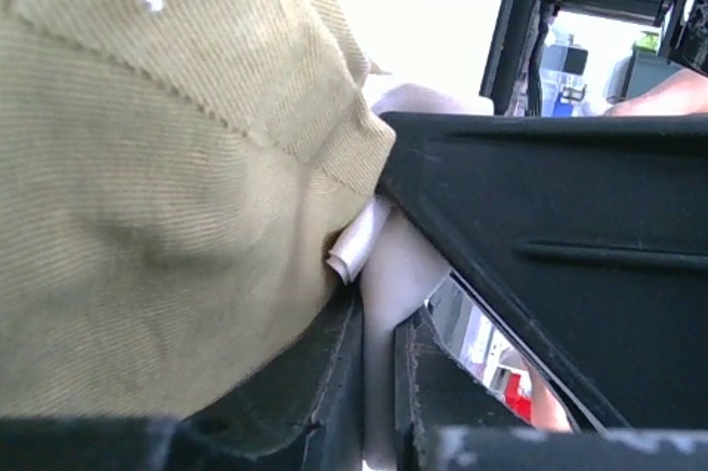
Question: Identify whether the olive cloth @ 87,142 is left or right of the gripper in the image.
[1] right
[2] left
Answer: 2

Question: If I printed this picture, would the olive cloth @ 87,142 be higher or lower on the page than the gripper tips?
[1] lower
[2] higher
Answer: 2

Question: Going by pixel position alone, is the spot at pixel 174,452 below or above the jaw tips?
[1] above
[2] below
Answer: 2

